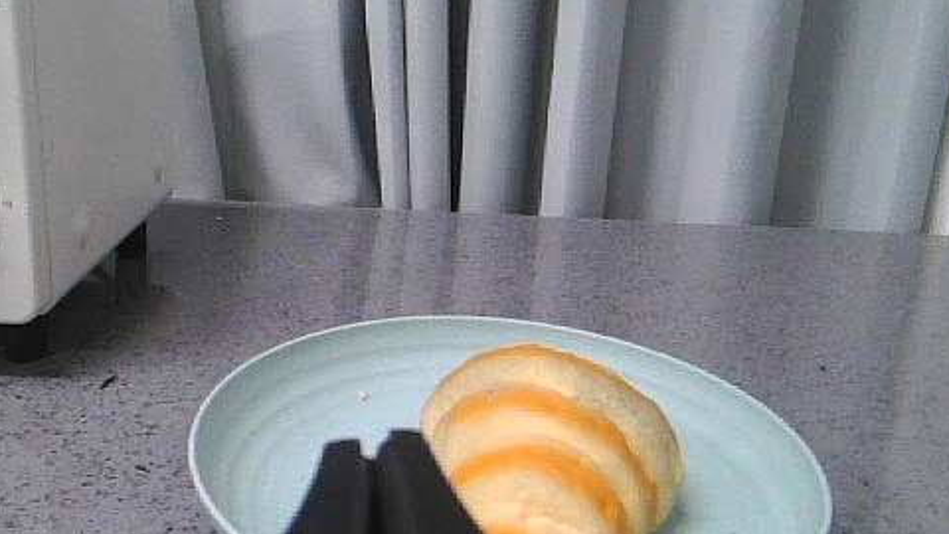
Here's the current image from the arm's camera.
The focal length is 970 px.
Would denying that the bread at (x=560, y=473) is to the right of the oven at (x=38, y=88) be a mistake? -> yes
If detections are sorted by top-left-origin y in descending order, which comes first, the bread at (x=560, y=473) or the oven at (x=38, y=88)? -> the bread
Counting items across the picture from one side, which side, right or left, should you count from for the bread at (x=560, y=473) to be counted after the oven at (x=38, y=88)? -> left
